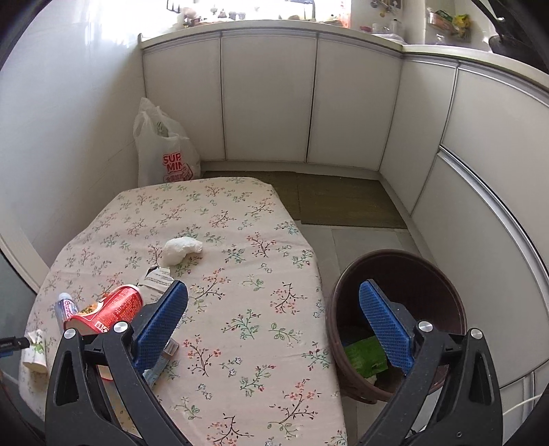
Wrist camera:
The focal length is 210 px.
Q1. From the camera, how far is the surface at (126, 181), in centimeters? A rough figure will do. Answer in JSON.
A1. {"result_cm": 75}

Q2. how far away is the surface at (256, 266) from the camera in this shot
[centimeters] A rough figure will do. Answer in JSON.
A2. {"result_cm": 34}

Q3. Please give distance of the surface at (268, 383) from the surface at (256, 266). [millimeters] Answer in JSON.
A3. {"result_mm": 188}

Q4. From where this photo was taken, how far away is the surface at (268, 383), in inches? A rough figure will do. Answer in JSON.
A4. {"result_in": 8}

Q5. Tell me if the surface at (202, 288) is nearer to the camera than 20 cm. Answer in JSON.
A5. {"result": false}

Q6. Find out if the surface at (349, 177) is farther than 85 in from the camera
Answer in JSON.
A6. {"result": false}

